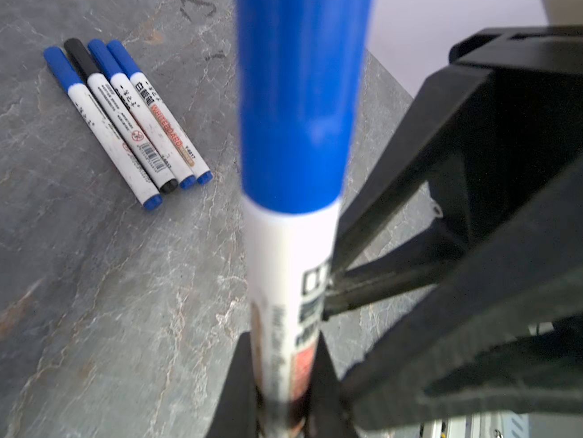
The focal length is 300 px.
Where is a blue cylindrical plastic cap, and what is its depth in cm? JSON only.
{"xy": [103, 57], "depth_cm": 24.5}
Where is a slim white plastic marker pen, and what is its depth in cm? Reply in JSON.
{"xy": [130, 168], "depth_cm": 21.8}
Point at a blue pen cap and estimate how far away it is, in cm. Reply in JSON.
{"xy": [61, 68], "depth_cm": 22.5}
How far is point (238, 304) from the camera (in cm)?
22.8
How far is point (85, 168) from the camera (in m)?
0.215
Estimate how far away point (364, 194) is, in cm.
8.5
